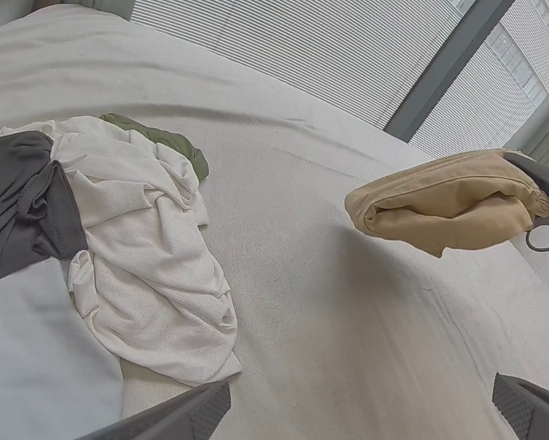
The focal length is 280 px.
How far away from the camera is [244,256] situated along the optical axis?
32.1cm

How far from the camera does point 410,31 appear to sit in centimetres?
105.1

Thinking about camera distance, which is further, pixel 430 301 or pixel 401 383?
pixel 430 301

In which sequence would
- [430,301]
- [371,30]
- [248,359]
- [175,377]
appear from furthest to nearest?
[371,30] > [430,301] > [248,359] > [175,377]

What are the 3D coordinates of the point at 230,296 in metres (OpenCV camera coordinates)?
(-0.044, 0.072, 0.271)

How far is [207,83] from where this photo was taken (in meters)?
0.665

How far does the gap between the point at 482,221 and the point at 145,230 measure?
0.286m

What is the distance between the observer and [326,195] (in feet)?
1.626

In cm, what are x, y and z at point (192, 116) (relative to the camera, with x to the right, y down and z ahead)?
(-15.3, -18.5, 50.7)

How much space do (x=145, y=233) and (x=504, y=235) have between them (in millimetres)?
303

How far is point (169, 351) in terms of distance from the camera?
20.6cm

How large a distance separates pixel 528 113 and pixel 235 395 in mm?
2019

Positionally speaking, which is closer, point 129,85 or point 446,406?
point 446,406

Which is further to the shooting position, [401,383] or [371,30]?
[371,30]

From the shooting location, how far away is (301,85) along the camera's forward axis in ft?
3.901

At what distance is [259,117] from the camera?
611 millimetres

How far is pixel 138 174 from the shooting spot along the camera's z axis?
0.867 ft

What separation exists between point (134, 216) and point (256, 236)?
0.150 m

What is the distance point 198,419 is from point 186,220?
0.225 meters

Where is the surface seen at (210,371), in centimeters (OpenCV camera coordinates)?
(-5.5, 11.7, 20.7)

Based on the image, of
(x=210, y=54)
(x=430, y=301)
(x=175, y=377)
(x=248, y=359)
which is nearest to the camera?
(x=175, y=377)

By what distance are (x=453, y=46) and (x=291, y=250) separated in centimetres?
137.1

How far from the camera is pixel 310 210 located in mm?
440
